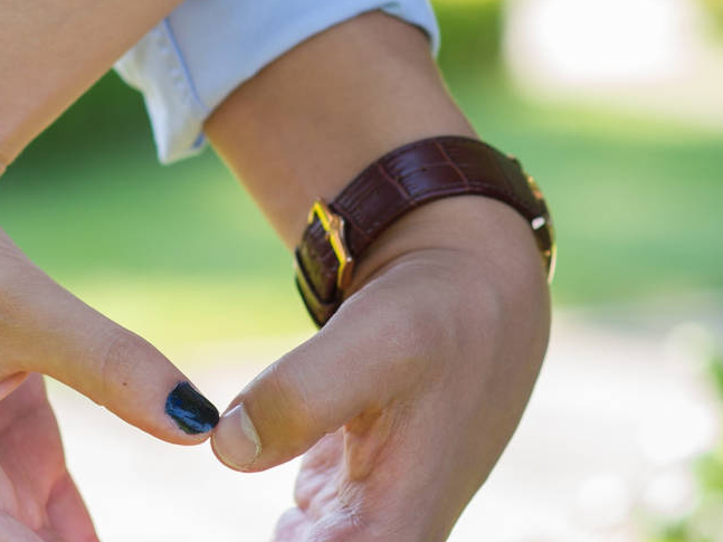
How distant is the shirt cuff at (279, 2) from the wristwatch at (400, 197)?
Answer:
Roughly 67 mm
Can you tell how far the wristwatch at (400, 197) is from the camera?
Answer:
Roughly 674 mm
